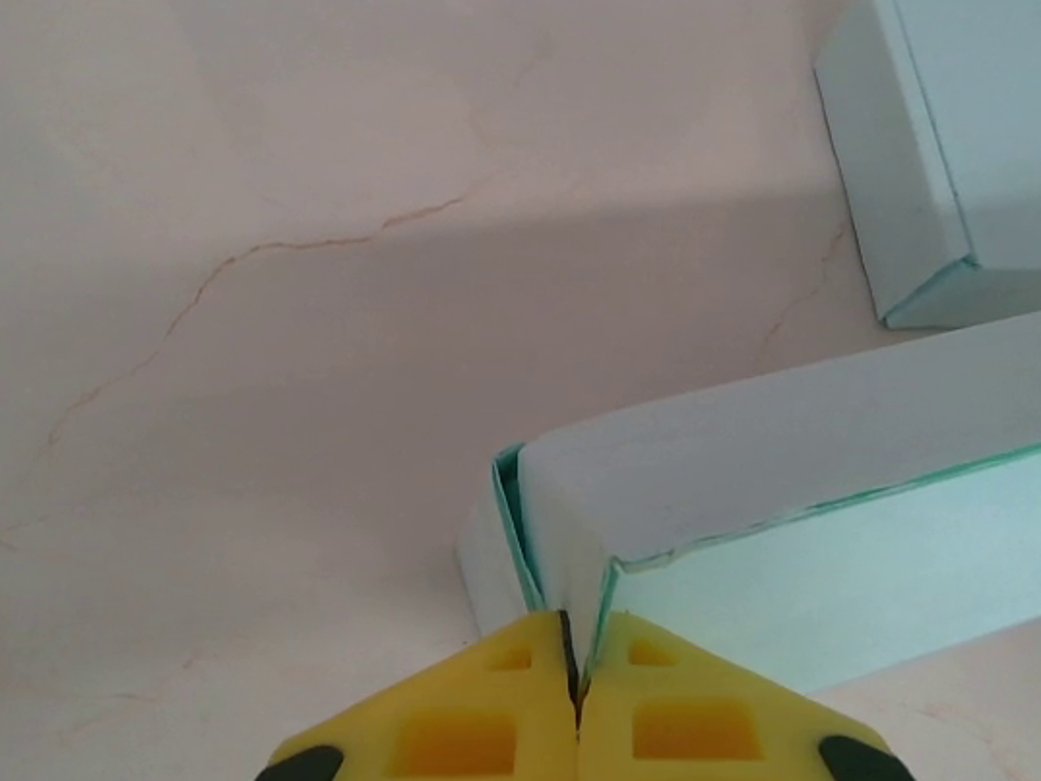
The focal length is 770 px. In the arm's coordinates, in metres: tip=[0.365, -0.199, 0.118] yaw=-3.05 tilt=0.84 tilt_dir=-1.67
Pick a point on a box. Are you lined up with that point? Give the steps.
Box: at (1009, 124)
Going straight down, the gripper lands at: (497, 667)
Offset right in the image ≈ 0.142 m
Offset up in the image ≈ 0.148 m
Image right, in the arm's axes = (cos(yaw), sin(yaw)) = (cos(-3.05), sin(-3.05)) = (-0.996, -0.091)
Image up, in the arm's axes = (-sin(yaw), cos(yaw)) = (0.091, -0.996)
Move = offset right × image right + offset up × image up = 0.142 × (-0.996, -0.091) + 0.148 × (0.091, -0.996) = (-0.128, -0.160) m
Target = tip + move = (0.365, -0.199) + (-0.128, -0.160) = (0.237, -0.359) m
Distance to move = √((-0.128)² + (-0.160)²) = 0.205 m
Lined up (within 0.02 m)? 0.205 ≥ 0.02, so no
